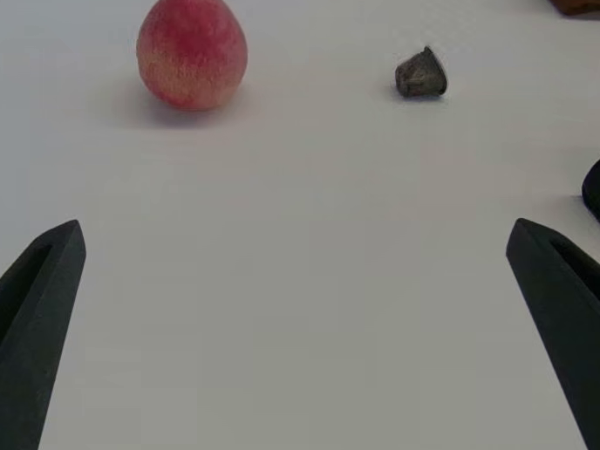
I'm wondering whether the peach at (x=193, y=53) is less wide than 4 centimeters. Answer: No.
